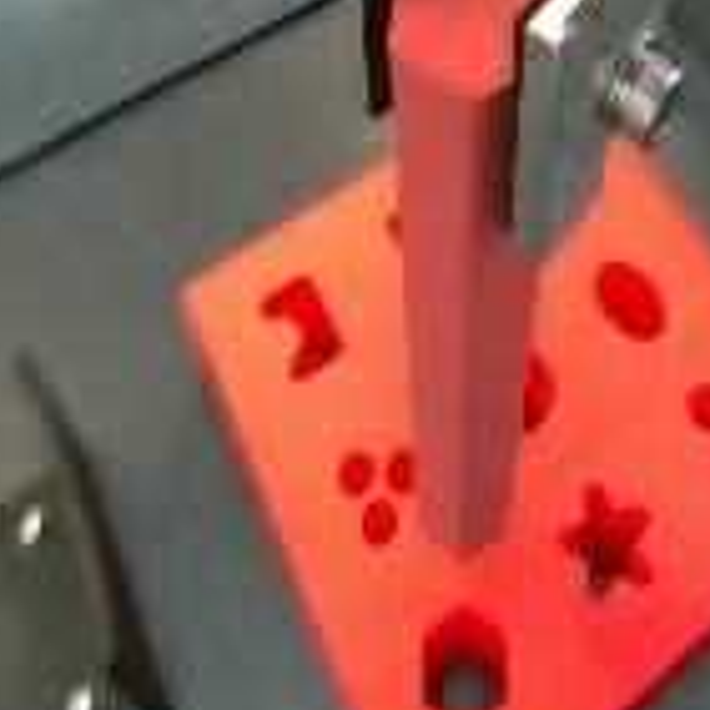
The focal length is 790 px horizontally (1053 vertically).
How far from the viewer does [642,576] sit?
318mm

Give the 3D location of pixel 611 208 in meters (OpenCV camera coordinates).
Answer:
(0.130, -0.056, 0.386)

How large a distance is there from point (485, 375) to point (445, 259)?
35mm

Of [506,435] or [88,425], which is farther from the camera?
[88,425]

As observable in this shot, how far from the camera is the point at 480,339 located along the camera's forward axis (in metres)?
0.171

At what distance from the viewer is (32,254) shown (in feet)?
1.572

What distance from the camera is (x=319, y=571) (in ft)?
1.072

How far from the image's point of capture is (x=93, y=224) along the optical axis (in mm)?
484

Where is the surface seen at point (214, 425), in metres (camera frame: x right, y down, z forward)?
(-0.072, 0.027, 0.419)

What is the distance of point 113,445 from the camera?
420mm

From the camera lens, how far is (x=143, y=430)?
1.386 feet

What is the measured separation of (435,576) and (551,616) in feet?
0.156

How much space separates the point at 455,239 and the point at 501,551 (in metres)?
0.193

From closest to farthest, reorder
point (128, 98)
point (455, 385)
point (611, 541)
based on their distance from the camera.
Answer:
point (455, 385), point (611, 541), point (128, 98)

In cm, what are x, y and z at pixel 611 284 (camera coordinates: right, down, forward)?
(12.9, -2.6, 38.3)

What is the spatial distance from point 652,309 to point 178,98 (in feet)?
1.048

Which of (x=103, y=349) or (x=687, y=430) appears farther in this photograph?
(x=103, y=349)

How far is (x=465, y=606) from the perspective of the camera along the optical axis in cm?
31.4

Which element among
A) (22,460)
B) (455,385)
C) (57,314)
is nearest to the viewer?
(455,385)

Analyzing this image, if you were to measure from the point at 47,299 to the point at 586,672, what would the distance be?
1.086 feet

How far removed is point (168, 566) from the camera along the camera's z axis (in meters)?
0.390

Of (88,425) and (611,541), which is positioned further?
(88,425)

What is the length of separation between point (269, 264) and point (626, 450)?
183 millimetres
